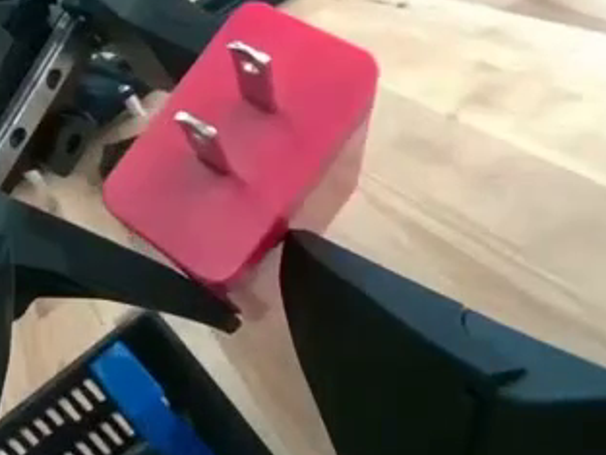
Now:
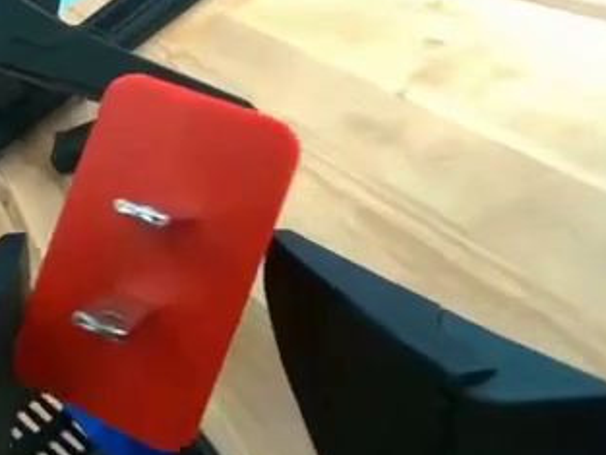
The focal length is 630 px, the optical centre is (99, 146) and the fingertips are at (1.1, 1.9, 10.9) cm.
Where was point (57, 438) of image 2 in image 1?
[95, 429]
